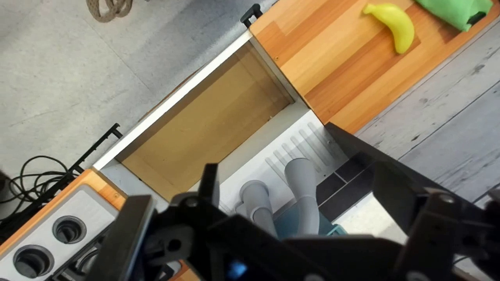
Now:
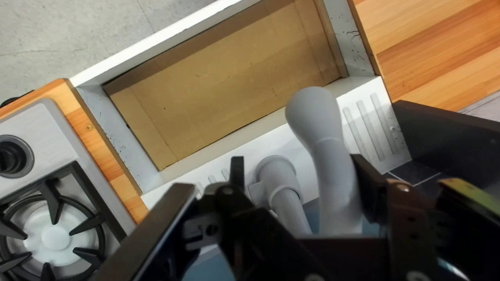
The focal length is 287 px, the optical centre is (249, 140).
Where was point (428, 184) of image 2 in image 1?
[356, 180]
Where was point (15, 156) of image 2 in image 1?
[73, 229]
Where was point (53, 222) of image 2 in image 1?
hidden
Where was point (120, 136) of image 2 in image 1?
[137, 191]
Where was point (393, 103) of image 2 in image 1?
[324, 125]
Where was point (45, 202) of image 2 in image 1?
hidden
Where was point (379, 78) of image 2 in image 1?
[311, 110]
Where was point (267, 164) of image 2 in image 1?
[247, 188]
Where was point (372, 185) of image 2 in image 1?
on the gripper
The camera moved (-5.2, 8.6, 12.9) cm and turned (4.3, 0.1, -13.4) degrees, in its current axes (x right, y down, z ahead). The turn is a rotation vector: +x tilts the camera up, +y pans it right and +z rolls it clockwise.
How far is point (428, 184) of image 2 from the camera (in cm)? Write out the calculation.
Same point in image 1: (356, 180)
Lens distortion: small
Without the rotation = (356, 180) rotated by (-4.3, -0.1, 13.4) degrees = (342, 226)
Shift in x = 342 - 428 = -86 px
Pixels from centre = 342 - 249 = 93 px
Depth = (focal length × move right - pixels from centre × move ahead) / shift = (287 × (-5.2) - 93 × 12.9) / (-86) = (-1492.4 - 1199.7) / (-86) = -2692.1 / (-86) = 31.3 cm
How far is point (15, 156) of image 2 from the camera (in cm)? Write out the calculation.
Same point in image 1: (73, 229)
Lens distortion: small
Without the rotation = (73, 229) rotated by (-4.3, -0.1, 13.4) degrees = (50, 208)
Shift in y = 208 - 156 = 52 px
Pixels from centre = 208 - 140 = 68 px
Depth = (focal length × move down - pixels from centre × move ahead) / shift = (287 × 8.6 - 68 × 12.9) / 52 = (2468.2 - 877.2) / 52 = 1591 / 52 = 30.6 cm
